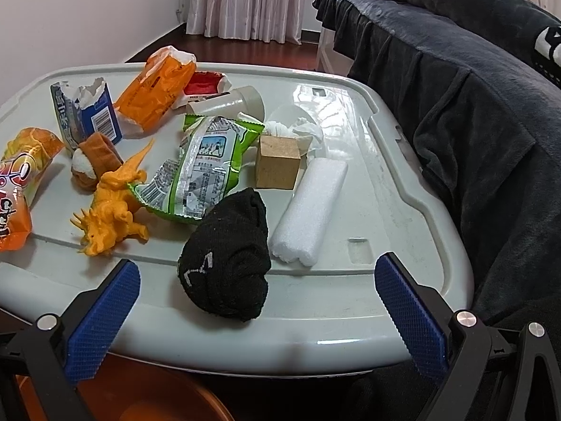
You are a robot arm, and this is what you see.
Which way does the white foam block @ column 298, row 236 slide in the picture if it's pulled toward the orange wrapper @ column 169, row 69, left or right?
left
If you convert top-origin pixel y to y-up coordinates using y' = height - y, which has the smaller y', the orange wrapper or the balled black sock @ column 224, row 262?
the balled black sock
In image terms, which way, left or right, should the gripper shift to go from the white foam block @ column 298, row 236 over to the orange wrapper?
left
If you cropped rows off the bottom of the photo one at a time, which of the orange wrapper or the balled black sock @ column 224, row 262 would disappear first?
the balled black sock
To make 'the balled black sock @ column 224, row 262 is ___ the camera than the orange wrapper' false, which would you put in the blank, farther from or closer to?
farther from
